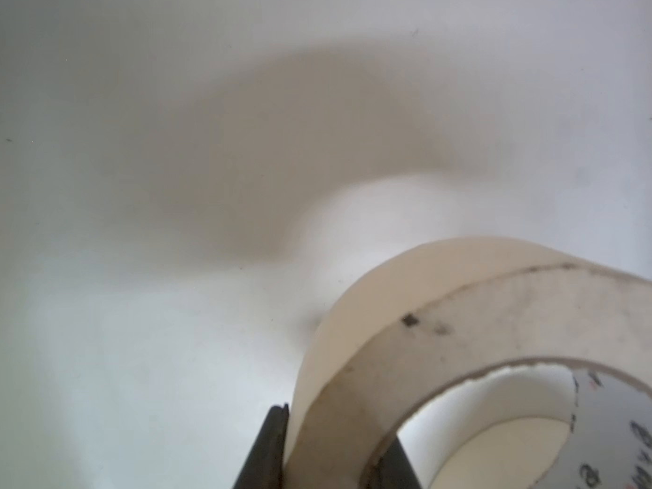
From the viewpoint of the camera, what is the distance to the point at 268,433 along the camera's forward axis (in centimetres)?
8.0

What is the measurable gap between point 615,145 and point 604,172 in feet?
0.038

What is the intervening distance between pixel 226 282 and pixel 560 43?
6.65 inches

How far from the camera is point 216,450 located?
0.149 meters

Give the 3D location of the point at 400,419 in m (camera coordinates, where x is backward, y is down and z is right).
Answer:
(-0.063, 0.033, 0.015)

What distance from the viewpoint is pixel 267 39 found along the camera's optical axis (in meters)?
0.121

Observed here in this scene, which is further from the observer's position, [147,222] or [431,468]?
[431,468]

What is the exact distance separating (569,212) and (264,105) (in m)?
0.141

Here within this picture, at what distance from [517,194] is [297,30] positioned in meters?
0.113

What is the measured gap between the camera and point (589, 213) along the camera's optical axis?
0.142 m

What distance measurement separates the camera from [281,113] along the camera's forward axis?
0.127m

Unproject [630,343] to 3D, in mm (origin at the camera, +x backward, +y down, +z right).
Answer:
(-61, 18, 59)

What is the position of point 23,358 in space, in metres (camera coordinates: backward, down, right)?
(-0.133, 0.045, -0.127)

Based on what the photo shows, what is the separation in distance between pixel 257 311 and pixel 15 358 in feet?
0.333

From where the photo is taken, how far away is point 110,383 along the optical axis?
0.138 m

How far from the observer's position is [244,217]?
13.3 centimetres

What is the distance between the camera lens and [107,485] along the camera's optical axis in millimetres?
146

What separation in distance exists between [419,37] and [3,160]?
16.7 centimetres

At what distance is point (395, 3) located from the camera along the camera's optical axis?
4.81 inches
